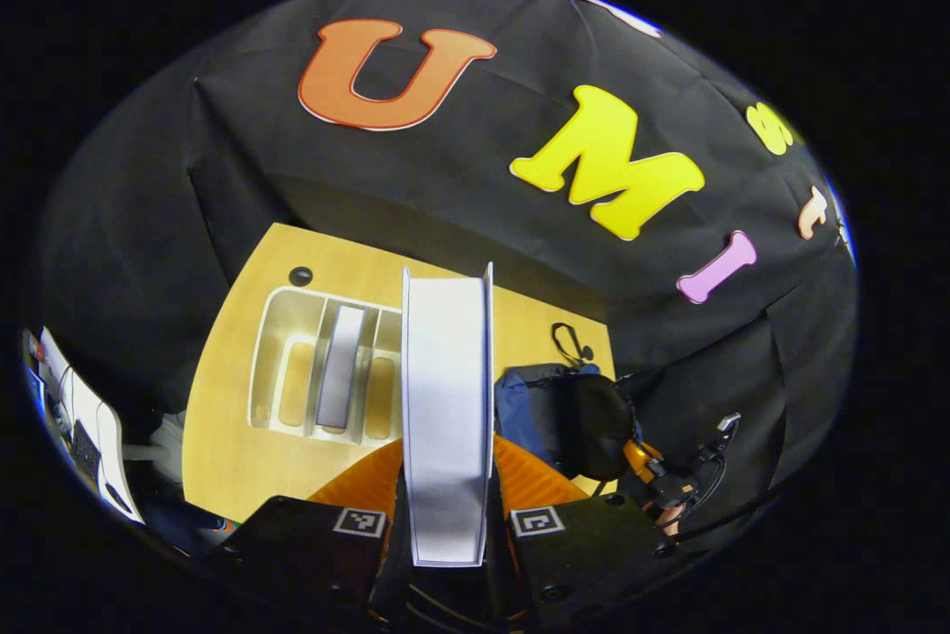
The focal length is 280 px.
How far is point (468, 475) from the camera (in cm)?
10.6
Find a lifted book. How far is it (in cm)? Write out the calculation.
Position in the image: (448, 405)
Opposite edges: (402, 416), (493, 415)
Apparent size = sqrt((493 - 402)^2 + (416 - 415)^2) = 91 px
True size: about 3.9 cm
Distance from the camera = focal length * true size / apparent size = 280 * 3.9 / 91 = 12.0 cm
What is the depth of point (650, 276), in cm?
58.4
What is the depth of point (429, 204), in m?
0.51
